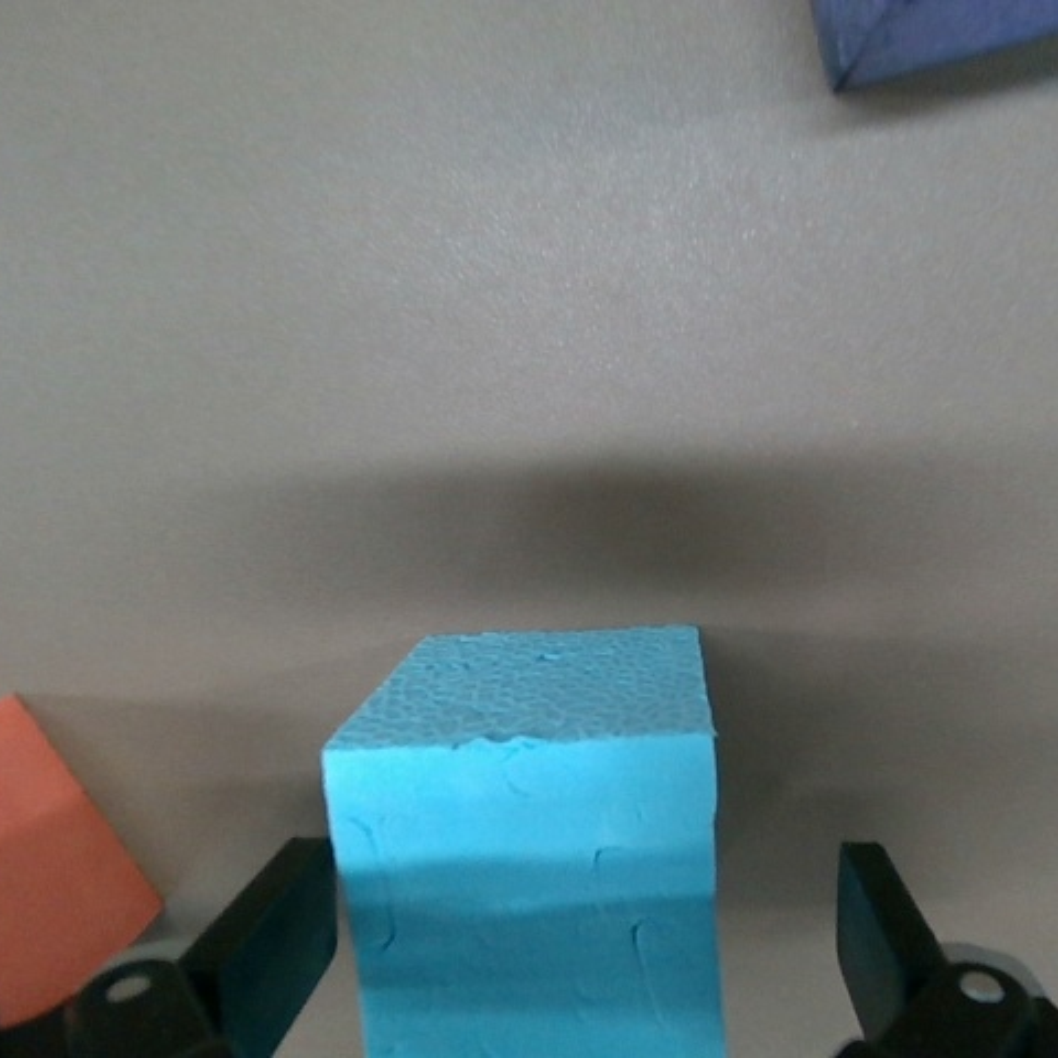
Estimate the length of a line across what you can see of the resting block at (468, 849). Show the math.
Real size ≈ 5.6 cm
Opposite edges: (336, 854), (710, 841)
Size in the image = √((710 - 336)² + (854 - 841)²) = 374 px
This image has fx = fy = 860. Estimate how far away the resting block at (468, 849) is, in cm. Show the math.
Distance = focal length × real size / size in the image = 860 × 5.6 / 374 = 12.9 cm
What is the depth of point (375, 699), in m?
0.147
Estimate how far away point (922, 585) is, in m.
0.181
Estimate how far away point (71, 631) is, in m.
0.181
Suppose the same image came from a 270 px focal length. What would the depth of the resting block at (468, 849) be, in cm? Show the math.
Distance = focal length × real size / size in the image = 270 × 5.6 / 374 = 4.0 cm
